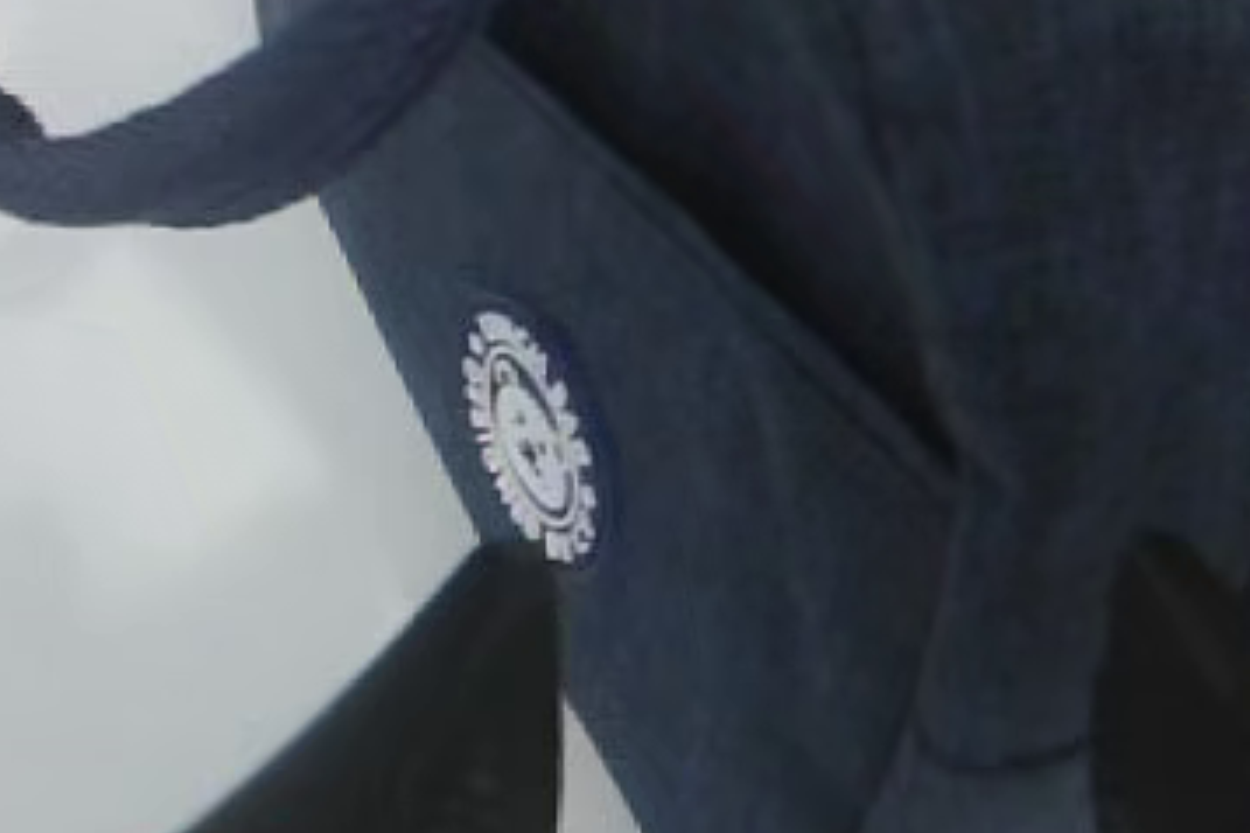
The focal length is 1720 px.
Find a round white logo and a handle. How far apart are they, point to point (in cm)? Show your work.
Round white logo: pixel (526, 421), depth ~ 22.4 cm
Handle: pixel (285, 120), depth ~ 17.2 cm
Gap across the image ~ 4.0 cm
Depth gap = 22.4 - 17.2 = 5.2 cm
Straight-line distance = sqrt(gap across the image**2 + depth gap**2) = sqrt(4.0**2 + 5.2**2) = 6.6 cm
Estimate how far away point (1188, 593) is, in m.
0.11
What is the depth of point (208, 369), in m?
0.32
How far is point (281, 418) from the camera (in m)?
0.31
